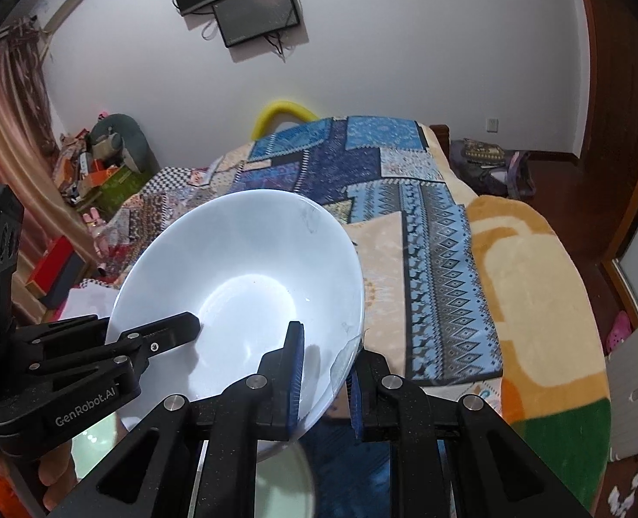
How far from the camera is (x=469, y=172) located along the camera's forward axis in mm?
1125

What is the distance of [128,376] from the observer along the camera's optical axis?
3.04 inches

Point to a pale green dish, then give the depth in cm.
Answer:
(279, 489), 14.7 cm

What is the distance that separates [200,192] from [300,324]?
28.59 inches

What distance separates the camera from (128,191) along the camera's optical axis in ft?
4.118

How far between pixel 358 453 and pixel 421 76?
1523 millimetres

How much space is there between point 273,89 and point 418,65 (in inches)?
30.24

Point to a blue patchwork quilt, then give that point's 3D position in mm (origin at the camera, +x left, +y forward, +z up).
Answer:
[362,162], at (-87, 516, 198)

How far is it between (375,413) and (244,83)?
151.0cm

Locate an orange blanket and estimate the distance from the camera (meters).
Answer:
(538, 291), 0.200 meters

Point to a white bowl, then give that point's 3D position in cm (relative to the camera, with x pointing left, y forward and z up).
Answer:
(240, 282), at (4.9, 16.0, -1.5)

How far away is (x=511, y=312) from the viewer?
0.207 metres

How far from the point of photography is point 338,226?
4.77 inches

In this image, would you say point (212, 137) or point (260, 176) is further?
point (212, 137)

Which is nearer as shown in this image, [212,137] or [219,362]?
[219,362]

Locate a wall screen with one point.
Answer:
(249,11)

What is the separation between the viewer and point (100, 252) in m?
0.828

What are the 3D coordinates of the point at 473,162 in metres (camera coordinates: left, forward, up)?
(-0.758, 1.101, 0.482)

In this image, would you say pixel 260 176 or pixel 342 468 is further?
pixel 260 176

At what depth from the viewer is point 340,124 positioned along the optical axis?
65.2 cm

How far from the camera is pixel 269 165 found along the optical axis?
0.679 m

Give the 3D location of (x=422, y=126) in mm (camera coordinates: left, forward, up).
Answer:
(-277, 620, 360)
